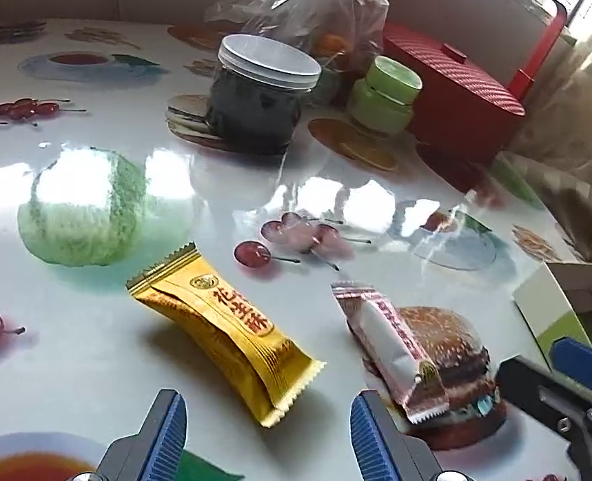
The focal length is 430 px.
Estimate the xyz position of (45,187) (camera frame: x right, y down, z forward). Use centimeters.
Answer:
(-13.0, -3.1, 19.4)

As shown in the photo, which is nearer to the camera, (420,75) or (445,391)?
(445,391)

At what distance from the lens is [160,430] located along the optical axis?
9.1 centimetres

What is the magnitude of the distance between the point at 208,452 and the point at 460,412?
127mm

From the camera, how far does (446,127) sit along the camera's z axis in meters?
0.401

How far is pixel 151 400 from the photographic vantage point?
0.141 metres

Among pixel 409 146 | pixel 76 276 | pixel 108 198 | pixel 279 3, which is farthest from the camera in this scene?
pixel 409 146

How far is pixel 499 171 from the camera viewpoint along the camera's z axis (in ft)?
1.488

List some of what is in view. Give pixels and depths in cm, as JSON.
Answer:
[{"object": "yellow snack packet", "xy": [229, 329], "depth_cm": 15.2}, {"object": "white-and-red snack bar", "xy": [395, 349], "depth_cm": 17.9}]

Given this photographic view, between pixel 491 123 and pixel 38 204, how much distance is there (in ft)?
1.339

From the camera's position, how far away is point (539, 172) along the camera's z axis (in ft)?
2.098

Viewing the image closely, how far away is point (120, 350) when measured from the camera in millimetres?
150

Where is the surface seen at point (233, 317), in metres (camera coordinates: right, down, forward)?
(-0.023, 0.029, 0.158)

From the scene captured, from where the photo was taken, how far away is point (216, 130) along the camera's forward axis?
0.283 metres

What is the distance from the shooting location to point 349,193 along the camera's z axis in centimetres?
28.6

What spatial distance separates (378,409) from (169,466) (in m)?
0.054

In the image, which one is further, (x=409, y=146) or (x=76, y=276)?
(x=409, y=146)
